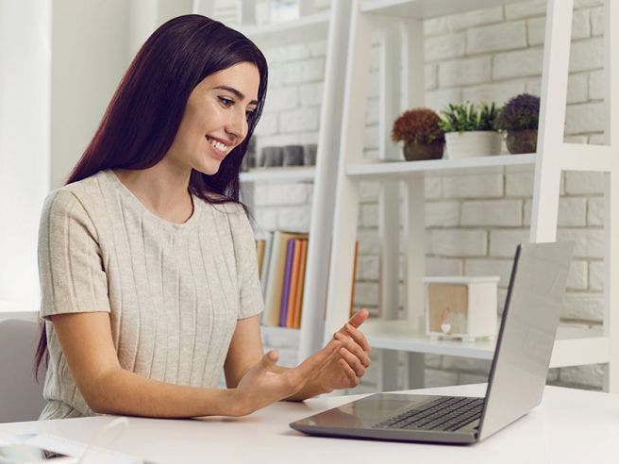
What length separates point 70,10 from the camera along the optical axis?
3.69 metres

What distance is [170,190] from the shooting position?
201 centimetres

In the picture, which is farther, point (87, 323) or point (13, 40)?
point (13, 40)

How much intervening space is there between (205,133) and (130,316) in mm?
349

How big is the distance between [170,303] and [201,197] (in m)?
0.26

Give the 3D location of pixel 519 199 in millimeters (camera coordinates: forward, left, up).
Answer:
(2870, -546, 85)

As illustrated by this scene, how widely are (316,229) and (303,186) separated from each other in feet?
1.92

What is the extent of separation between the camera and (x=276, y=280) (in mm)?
3210

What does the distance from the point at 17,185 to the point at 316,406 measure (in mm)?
2271

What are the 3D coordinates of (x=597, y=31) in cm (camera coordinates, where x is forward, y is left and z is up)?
(269, -70, 49)

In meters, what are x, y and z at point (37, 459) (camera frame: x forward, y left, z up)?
(1.31, 0.32, -0.27)

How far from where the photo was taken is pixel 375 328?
2930mm

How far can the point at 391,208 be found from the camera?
3134 mm

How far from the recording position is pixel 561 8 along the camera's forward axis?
2.40 metres

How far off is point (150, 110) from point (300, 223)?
5.56 ft

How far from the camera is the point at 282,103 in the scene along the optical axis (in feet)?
12.0

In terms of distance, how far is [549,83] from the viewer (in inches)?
93.4

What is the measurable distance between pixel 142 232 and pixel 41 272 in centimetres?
20

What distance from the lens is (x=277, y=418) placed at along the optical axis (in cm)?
164

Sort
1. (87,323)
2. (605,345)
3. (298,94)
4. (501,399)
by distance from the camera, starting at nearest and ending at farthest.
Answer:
(501,399), (87,323), (605,345), (298,94)

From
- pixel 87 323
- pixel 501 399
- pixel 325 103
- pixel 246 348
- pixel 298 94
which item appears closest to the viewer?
pixel 501 399

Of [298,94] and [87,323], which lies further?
[298,94]

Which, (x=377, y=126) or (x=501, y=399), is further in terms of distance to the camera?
(x=377, y=126)
